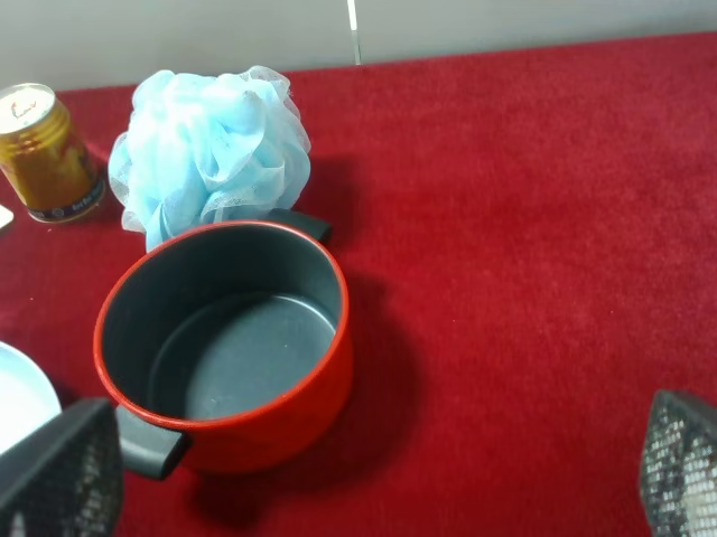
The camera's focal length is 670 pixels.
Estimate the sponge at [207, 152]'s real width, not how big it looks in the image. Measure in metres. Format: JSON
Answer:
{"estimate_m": 0.139}
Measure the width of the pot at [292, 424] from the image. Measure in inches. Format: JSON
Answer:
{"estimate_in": 5.5}
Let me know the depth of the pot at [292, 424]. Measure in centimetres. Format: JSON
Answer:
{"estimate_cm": 36.5}
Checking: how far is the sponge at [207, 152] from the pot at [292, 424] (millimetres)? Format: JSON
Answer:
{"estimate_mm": 188}
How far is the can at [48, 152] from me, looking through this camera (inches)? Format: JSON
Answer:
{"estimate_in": 19.9}
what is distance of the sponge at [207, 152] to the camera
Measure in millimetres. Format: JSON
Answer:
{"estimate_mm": 440}
